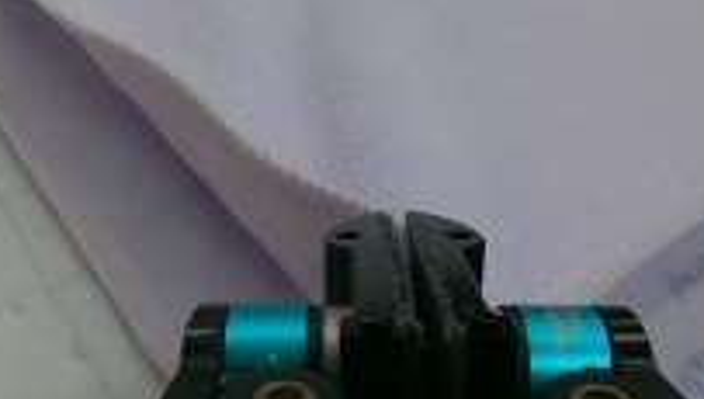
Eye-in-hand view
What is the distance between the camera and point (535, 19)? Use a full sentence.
Looking through the camera, point (535, 19) is about 25.4 cm away.
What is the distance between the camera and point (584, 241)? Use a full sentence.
Looking through the camera, point (584, 241) is about 18.5 cm away.
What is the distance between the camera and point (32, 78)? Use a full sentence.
Looking through the camera, point (32, 78) is about 17.0 cm away.
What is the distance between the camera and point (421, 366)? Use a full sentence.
Looking through the camera, point (421, 366) is about 8.3 cm away.
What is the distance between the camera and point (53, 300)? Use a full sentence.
Looking through the camera, point (53, 300) is about 13.6 cm away.
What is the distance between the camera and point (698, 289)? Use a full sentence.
Looking through the camera, point (698, 289) is about 19.1 cm away.
